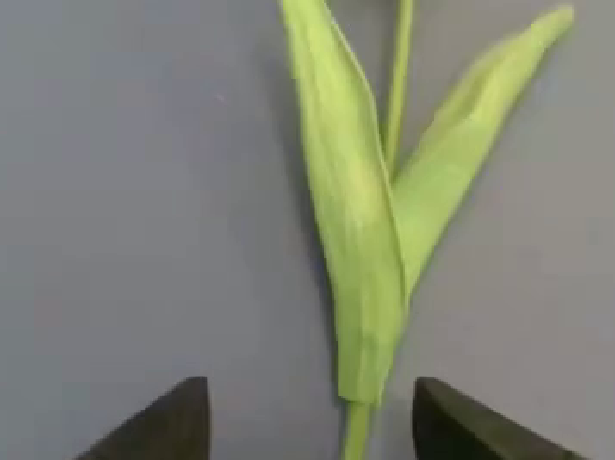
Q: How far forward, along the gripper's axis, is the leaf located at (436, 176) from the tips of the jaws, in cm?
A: 3.2 centimetres
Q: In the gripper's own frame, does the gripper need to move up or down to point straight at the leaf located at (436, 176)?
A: up
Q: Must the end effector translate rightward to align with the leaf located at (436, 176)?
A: yes
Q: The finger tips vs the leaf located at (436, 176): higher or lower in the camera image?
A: lower
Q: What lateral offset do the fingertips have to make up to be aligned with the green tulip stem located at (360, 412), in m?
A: right 0.011 metres
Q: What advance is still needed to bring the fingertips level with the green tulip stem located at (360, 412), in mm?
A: 9 millimetres
